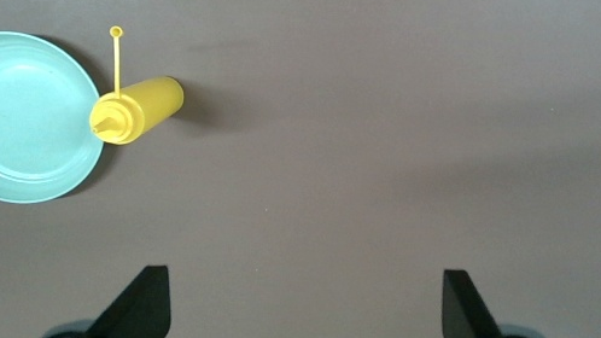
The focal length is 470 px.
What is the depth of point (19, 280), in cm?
58.6
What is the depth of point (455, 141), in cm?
58.6
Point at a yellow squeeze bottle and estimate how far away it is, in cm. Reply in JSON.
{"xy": [127, 112], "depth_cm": 40.9}
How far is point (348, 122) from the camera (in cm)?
57.4
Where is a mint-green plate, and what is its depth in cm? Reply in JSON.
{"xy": [25, 146], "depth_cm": 55.0}
